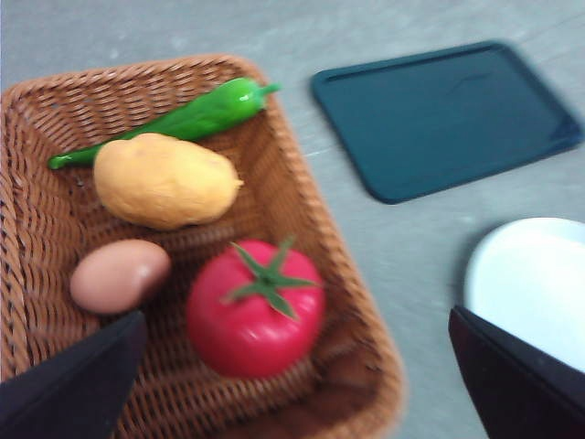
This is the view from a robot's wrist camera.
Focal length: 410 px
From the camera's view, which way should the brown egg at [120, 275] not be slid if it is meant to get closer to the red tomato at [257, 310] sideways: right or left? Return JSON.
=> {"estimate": "left"}
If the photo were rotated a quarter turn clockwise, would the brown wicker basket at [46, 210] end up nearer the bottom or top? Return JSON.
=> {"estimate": "top"}
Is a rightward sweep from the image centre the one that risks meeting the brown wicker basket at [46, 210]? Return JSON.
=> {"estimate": "no"}
